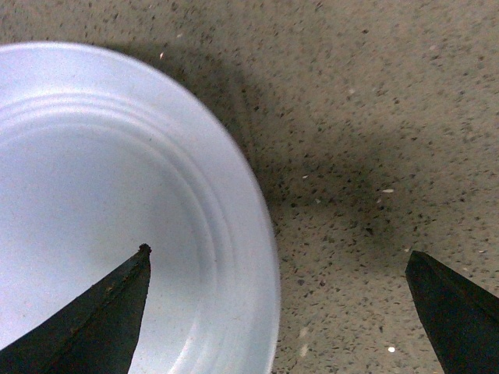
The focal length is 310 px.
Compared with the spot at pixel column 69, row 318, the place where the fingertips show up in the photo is higher.
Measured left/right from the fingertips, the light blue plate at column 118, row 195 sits 7.2 centimeters to the left.
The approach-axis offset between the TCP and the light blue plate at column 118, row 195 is 5.2 centimeters.
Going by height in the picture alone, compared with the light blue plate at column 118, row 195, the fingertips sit lower.
